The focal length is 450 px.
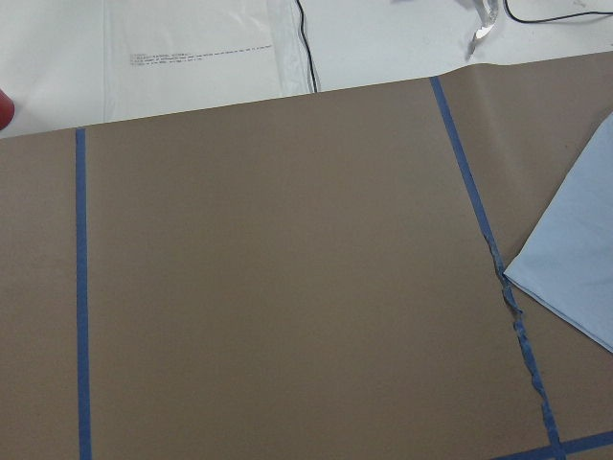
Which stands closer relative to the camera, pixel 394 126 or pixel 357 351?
pixel 357 351

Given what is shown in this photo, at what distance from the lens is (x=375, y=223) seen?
1.505 feet

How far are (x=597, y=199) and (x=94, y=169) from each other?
53.5cm

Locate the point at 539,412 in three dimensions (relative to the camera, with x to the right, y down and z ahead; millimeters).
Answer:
(209, 162, 400)

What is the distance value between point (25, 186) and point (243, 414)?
0.325 meters

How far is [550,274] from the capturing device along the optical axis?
442 mm

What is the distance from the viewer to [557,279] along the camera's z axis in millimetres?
441

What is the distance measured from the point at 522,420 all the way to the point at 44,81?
0.722 meters

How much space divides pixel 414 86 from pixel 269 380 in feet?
1.181

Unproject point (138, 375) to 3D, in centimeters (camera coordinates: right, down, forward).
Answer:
(-15.3, 13.0, 40.5)

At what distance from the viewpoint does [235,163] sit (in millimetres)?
479

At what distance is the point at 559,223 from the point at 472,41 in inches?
13.79

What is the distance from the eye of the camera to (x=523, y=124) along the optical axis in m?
0.502

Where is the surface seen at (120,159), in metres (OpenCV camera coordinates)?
(-0.200, -0.078, 0.477)

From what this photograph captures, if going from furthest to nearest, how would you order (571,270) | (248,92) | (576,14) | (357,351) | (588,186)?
(576,14) > (248,92) > (588,186) > (571,270) > (357,351)

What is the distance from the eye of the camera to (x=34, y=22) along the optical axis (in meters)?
0.666

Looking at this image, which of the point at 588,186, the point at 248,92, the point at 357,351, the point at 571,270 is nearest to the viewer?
the point at 357,351

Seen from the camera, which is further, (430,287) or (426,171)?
(426,171)

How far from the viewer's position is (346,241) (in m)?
0.452

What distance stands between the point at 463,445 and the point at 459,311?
11.7 centimetres

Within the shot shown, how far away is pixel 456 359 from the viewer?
0.414m

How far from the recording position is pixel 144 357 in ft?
1.346

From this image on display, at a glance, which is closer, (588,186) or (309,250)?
(309,250)
